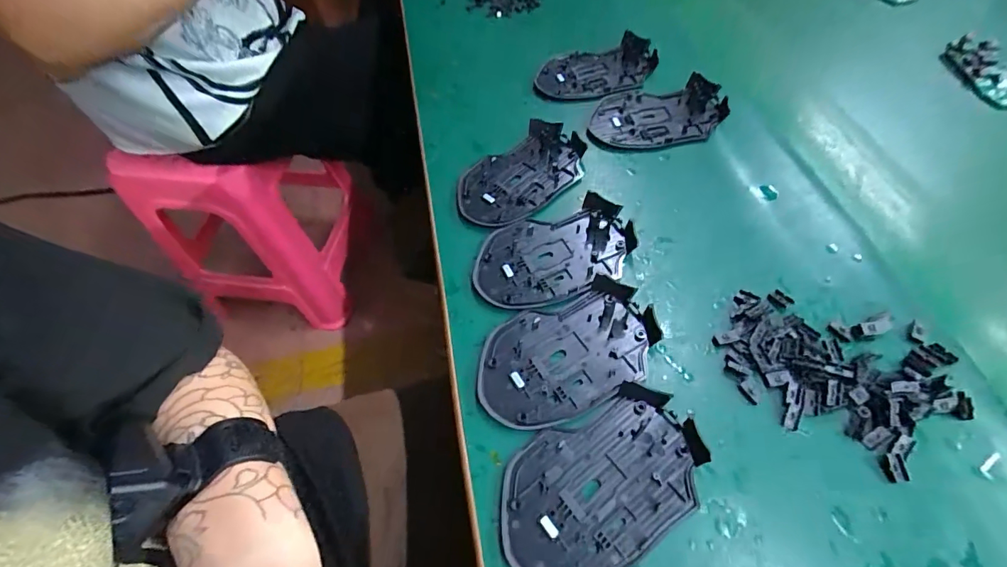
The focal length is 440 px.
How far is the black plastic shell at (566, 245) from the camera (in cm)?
31.6
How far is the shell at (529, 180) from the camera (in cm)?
36.3
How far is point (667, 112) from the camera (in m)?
0.37
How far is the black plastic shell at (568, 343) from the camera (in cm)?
27.5
